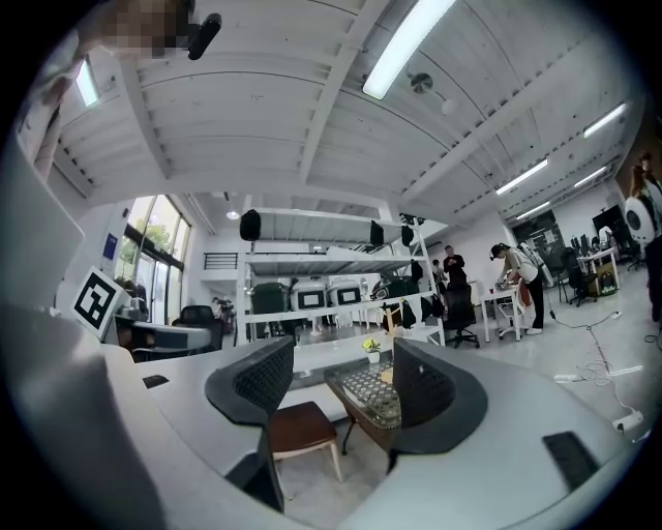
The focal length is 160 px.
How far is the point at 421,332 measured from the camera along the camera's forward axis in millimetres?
1462

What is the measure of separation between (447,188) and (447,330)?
2.812 metres

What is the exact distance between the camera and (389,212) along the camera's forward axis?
2.476 meters

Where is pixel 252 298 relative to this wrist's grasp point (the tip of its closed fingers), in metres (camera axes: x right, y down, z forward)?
(-0.673, 0.223, 1.025)

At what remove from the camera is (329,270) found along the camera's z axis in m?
1.805

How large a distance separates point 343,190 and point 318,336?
3822mm

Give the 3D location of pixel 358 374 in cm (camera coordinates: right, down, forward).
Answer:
(10.9, 61.8, 76.6)

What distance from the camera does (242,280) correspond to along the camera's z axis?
3.235 ft

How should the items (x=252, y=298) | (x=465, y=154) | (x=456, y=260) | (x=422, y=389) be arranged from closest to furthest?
(x=422, y=389), (x=252, y=298), (x=465, y=154), (x=456, y=260)

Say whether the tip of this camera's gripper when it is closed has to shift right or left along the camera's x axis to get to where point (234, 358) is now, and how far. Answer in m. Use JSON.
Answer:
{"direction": "left", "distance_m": 0.037}

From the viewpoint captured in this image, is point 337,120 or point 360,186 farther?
point 360,186

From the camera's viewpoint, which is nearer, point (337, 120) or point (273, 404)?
point (273, 404)

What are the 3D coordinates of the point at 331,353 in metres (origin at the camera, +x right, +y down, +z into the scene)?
(-0.062, 0.758, 1.215)

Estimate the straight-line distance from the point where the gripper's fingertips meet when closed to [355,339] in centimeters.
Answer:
174.0

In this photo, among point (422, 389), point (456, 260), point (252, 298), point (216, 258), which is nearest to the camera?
point (422, 389)

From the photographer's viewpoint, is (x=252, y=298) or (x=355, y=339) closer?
(x=252, y=298)

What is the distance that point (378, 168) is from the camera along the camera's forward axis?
2.158m

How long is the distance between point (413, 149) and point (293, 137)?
1.625 meters

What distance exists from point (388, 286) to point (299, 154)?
1969 millimetres

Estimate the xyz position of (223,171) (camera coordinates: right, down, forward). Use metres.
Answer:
(-1.587, -1.279, 1.687)

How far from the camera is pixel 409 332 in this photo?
1.570 meters

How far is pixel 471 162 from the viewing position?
1875mm

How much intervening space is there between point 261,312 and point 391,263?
1.489m

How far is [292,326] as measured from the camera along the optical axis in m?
2.616

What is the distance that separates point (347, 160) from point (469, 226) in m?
4.295

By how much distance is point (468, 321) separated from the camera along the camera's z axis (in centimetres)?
195.5

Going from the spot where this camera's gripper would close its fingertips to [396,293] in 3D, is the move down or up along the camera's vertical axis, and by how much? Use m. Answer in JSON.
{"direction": "down", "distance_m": 0.268}
